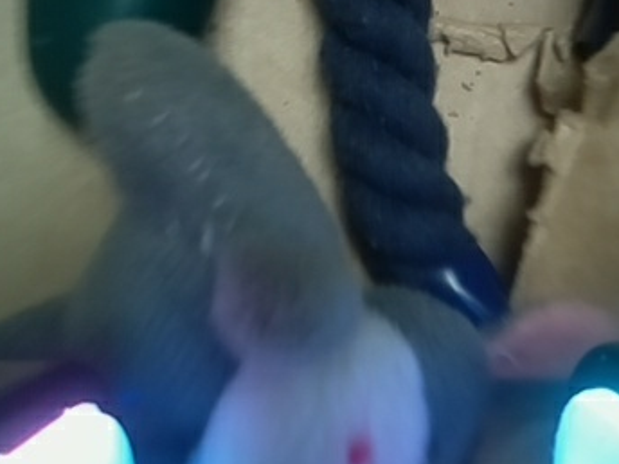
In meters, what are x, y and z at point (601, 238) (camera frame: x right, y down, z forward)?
(0.048, 0.001, 0.096)

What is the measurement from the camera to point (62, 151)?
85 millimetres

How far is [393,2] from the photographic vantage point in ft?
0.259

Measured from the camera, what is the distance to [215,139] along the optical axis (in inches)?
2.39

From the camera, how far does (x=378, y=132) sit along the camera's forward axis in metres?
0.081

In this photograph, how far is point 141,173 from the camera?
2.40 inches

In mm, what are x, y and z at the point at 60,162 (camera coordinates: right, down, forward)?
(-36, -10, 85)

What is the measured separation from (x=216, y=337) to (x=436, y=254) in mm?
35

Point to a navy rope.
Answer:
(369, 60)

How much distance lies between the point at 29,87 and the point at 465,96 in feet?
0.216

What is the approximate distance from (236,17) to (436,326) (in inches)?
2.10

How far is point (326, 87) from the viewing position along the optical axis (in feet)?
0.294

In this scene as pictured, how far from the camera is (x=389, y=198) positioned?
0.270 ft

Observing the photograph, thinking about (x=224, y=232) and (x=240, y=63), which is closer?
(x=224, y=232)

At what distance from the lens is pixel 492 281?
3.30 inches

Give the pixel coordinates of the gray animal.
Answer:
[288, 383]

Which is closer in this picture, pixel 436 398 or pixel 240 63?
pixel 436 398
